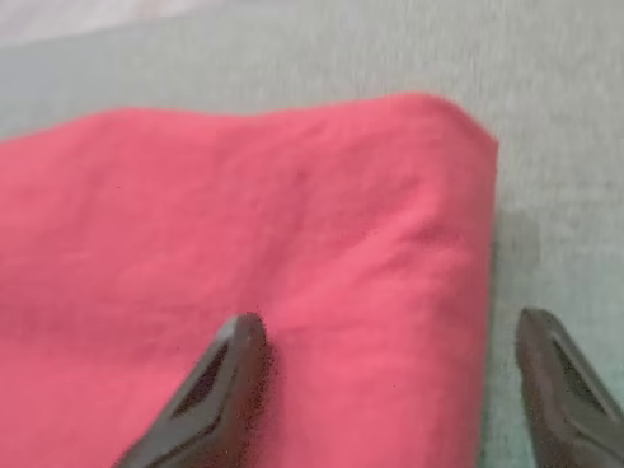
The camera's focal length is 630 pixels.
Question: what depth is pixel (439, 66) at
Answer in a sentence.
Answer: Measured from the camera, pixel (439, 66) is 19.7 centimeters away.

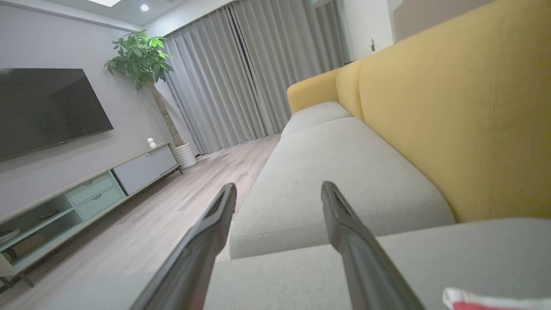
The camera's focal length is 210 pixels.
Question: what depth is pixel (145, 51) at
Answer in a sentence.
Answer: Measured from the camera, pixel (145, 51) is 270.8 centimeters away.

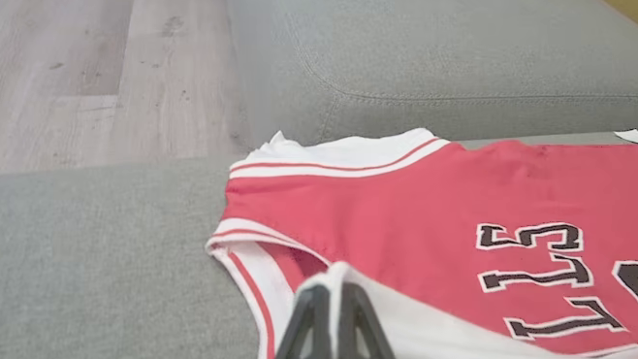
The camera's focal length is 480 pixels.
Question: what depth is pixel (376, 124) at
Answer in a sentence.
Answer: Measured from the camera, pixel (376, 124) is 49.8 centimeters away.

